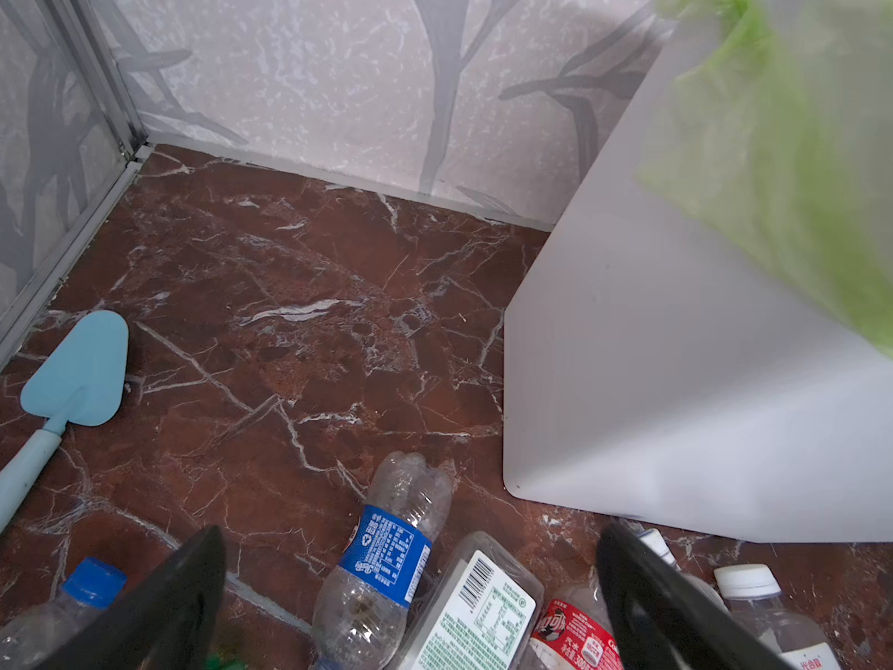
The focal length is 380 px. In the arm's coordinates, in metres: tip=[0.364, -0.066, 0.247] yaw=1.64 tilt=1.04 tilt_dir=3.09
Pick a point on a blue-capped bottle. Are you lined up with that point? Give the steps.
Blue-capped bottle: at (367, 592)
Spot straight below the gripper: (354, 573)
Gap right in the picture ≈ 0.008 m
Gap up in the picture ≈ -0.010 m
Picture right, in the arm's axes = (cos(yaw), sin(yaw)) = (cos(1.64), sin(1.64)) = (-0.069, 0.998)
Picture up, in the arm's axes = (-sin(yaw), cos(yaw)) = (-0.998, -0.069)
Move = gap right * picture right + gap up * picture up = 0.008 * (-0.069, 0.998) + (-0.010) * (-0.998, -0.069) = (0.009, 0.009) m
Goal = tip + move = (0.364, -0.066) + (0.009, 0.009) = (0.373, -0.057) m
Length of the move = sqrt(0.009^2 + 0.009^2) = 0.013 m
Lined up (within 0.02 m)? 0.013 < 0.02, so yes
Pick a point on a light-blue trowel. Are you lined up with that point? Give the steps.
Light-blue trowel: at (73, 389)
Spot straight below the gripper: (354, 573)
Gap right in the picture ≈ -0.233 m
Gap up in the picture ≈ 0.123 m
Picture right, in the arm's axes = (cos(yaw), sin(yaw)) = (cos(1.64), sin(1.64)) = (-0.069, 0.998)
Picture up, in the arm's axes = (-sin(yaw), cos(yaw)) = (-0.998, -0.069)
Move = gap right * picture right + gap up * picture up = -0.233 * (-0.069, 0.998) + 0.123 * (-0.998, -0.069) = (-0.107, -0.241) m
Goal = tip + move = (0.364, -0.066) + (-0.107, -0.241) = (0.257, -0.307) m
Length of the move = sqrt((-0.107)^2 + (-0.241)^2) = 0.264 m
Lined up (within 0.02 m)? 0.264 >= 0.02, so no
